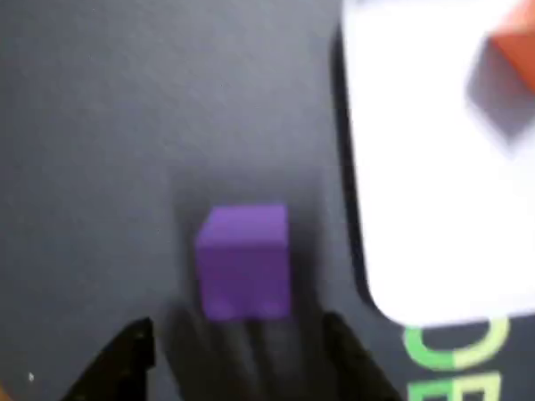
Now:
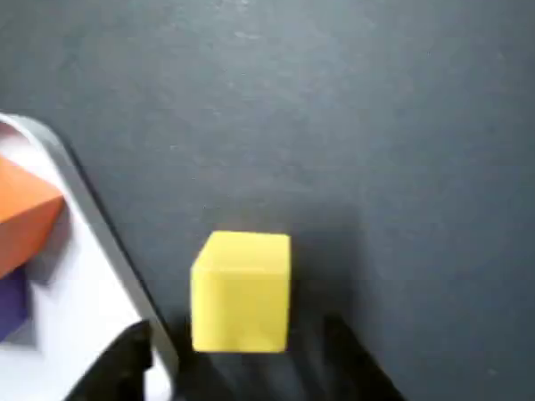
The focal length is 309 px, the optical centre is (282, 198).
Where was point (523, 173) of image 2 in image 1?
out of view
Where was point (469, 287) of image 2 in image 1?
out of view
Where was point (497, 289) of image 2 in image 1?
out of view
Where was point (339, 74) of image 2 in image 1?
out of view
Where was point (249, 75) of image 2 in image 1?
out of view
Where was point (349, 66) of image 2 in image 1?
out of view
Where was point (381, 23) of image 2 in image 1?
out of view
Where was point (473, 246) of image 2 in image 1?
out of view
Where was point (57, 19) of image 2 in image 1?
out of view
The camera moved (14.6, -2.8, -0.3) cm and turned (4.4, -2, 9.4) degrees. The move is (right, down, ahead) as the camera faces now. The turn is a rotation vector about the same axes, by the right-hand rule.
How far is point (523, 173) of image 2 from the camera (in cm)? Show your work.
Same point in image 1: out of view, so can't triangulate
Depth by eye ≈ 8.9 cm
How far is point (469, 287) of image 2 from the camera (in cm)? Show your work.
Same point in image 1: out of view, so can't triangulate
Depth by eye ≈ 9.8 cm
